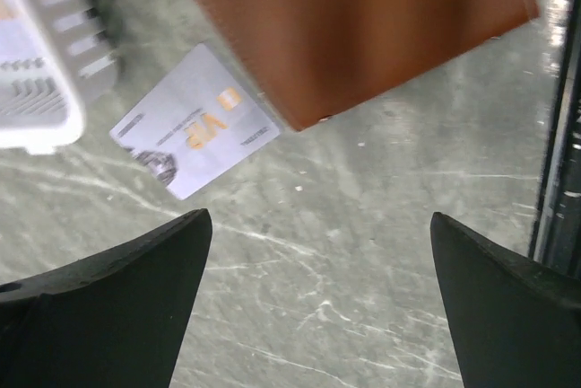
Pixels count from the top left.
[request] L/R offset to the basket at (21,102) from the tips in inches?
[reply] left 6.0 in
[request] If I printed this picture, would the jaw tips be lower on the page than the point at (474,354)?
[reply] no
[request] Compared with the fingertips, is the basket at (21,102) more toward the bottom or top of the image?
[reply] top
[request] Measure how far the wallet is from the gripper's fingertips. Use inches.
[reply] 2.8 in
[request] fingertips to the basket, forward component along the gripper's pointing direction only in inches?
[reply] 2.6 in
